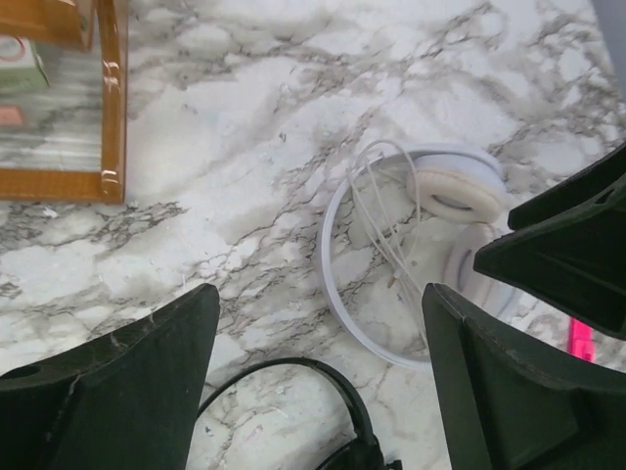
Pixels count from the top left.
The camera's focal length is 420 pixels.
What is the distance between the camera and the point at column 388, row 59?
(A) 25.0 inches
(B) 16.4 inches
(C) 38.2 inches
B
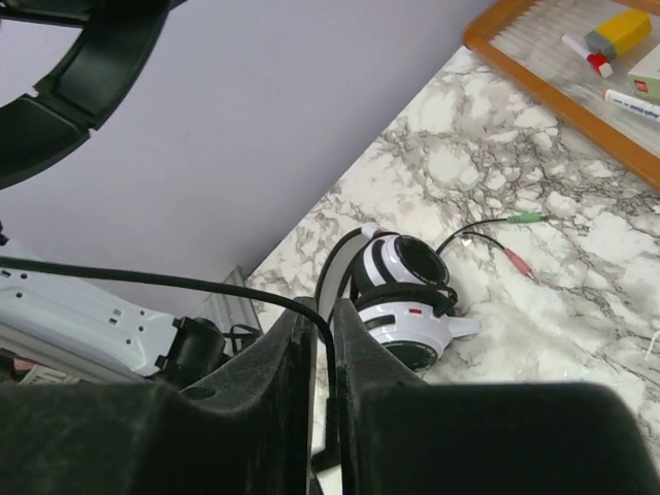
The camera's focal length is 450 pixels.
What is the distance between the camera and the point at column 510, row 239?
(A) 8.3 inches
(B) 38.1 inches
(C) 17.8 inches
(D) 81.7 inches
C
